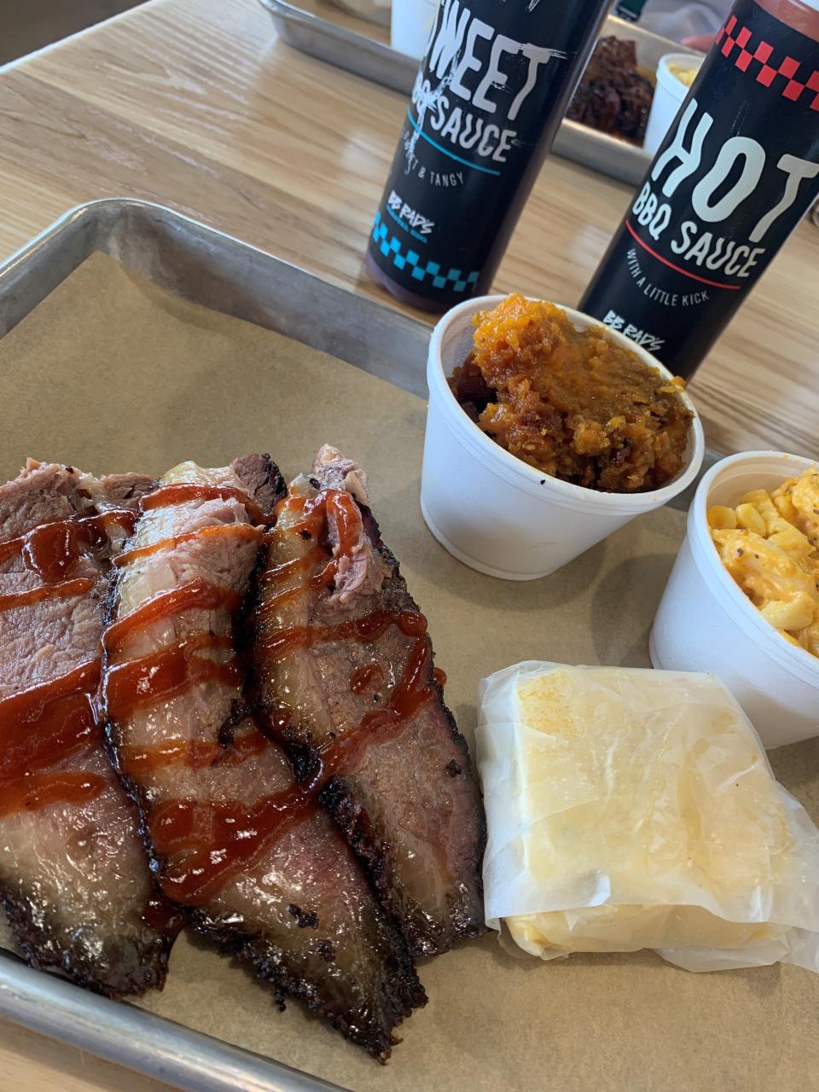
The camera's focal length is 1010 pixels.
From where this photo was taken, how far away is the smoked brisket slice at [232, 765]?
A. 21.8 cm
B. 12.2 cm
A.
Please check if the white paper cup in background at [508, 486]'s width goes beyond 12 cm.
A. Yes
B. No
B.
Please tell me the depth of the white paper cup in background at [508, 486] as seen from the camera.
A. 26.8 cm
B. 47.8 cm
A.
